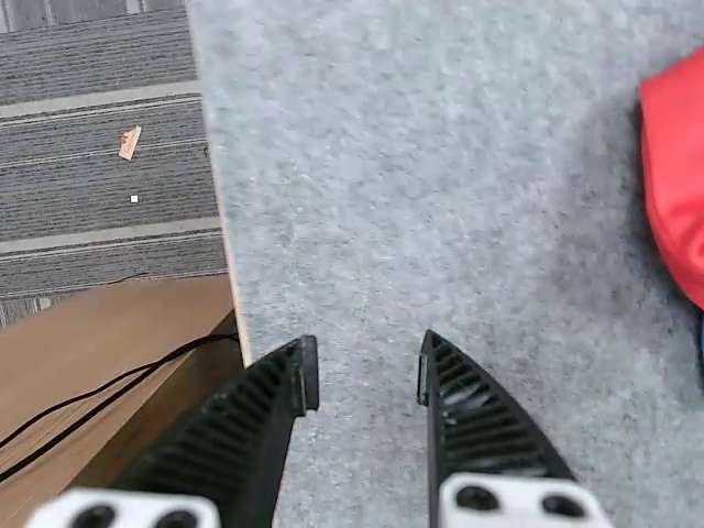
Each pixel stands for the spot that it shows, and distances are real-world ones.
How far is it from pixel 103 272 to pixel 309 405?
0.987 m

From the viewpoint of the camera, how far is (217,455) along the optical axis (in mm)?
88

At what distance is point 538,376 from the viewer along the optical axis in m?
0.199

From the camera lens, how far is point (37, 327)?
0.629 meters

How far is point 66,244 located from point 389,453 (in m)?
0.967

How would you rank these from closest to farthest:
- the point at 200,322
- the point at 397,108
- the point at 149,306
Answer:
1. the point at 397,108
2. the point at 200,322
3. the point at 149,306

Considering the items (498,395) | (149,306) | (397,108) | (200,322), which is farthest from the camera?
(149,306)

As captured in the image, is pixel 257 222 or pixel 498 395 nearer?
pixel 498 395

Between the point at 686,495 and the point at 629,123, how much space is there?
15.6 cm

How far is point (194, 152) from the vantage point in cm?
94.2

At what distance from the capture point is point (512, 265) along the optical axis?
0.621 feet

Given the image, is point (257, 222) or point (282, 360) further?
point (257, 222)

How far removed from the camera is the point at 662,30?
17.4 centimetres

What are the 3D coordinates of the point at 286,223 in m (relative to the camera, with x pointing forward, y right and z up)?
(0.188, -0.020, 0.013)

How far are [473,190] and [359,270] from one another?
5.2cm

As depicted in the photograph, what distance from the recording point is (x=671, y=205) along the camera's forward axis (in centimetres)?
14.7

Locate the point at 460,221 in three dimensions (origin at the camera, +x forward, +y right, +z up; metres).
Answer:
(0.186, 0.045, 0.014)

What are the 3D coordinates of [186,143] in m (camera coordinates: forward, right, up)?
(0.939, -0.288, 0.217)

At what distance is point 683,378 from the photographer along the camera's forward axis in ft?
0.645

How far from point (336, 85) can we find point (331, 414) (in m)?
0.128

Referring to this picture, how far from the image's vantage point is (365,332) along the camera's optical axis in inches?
7.74

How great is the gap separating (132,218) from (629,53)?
0.942 meters

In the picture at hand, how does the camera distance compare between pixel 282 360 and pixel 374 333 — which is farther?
pixel 374 333
